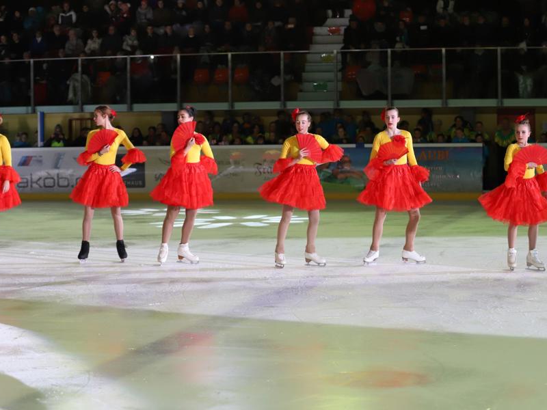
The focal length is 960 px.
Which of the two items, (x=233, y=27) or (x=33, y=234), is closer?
(x=33, y=234)

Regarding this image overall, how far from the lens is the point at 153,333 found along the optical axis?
19.6 ft

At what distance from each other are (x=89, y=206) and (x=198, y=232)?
3400 millimetres

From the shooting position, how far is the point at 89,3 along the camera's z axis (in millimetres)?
24255

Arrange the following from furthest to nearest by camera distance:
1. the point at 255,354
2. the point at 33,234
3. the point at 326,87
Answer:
the point at 326,87 → the point at 33,234 → the point at 255,354

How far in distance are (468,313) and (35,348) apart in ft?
9.61

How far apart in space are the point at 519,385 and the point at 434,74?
1521 centimetres

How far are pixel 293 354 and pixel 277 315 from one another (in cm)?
125

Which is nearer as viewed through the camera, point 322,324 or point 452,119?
point 322,324

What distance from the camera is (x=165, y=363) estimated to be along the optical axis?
5147 millimetres

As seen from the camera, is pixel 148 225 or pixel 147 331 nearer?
pixel 147 331

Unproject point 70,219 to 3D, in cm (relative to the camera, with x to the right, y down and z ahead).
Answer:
(-318, 23, 1508)

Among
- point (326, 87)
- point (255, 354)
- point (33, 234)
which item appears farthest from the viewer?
point (326, 87)

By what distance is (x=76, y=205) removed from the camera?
60.4 ft

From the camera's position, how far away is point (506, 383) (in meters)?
4.69

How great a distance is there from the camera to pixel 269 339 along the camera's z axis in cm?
579

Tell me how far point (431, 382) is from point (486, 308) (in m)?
2.21

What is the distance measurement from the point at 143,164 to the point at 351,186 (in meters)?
4.42

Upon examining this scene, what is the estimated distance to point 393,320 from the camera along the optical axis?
252 inches

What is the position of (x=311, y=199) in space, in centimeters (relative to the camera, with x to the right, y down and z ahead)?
(36, -5, 900)

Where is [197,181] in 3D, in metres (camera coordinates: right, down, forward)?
(-0.72, -0.22, 9.11)

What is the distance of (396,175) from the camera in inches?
360

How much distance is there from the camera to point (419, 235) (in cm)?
1222
